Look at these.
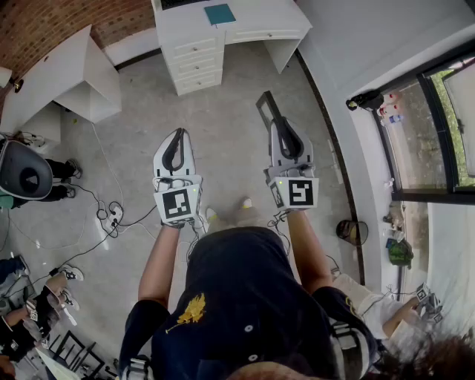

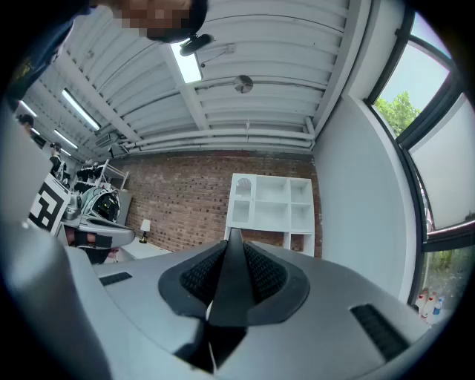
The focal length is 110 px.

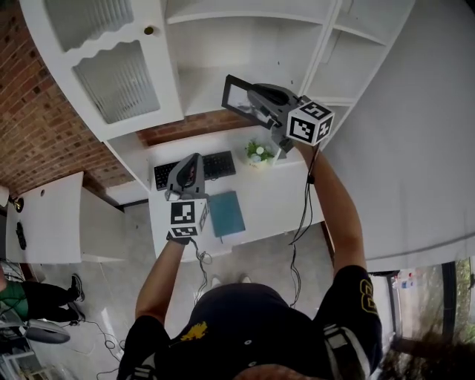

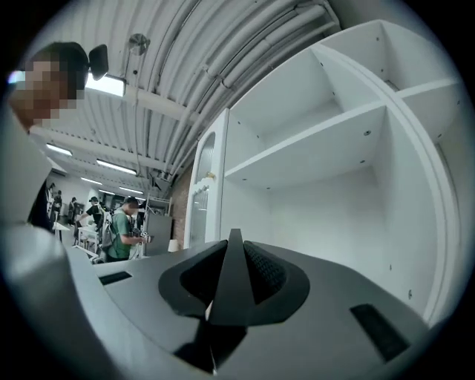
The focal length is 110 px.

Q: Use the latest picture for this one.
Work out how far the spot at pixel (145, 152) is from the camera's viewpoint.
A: From where the picture was taken, the spot at pixel (145, 152) is about 7.3 ft away.
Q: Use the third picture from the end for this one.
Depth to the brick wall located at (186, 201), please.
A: The brick wall located at (186, 201) has a depth from the camera of 5.6 ft.
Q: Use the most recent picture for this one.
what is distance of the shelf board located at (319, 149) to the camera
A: Looking through the camera, the shelf board located at (319, 149) is about 0.6 ft away.
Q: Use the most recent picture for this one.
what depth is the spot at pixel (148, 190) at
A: The depth at the spot at pixel (148, 190) is 11.2 ft.
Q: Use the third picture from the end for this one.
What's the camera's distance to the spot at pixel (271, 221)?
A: The camera's distance to the spot at pixel (271, 221) comes out to 4.6 ft.
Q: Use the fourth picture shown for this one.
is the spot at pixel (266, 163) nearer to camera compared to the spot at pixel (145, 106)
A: yes
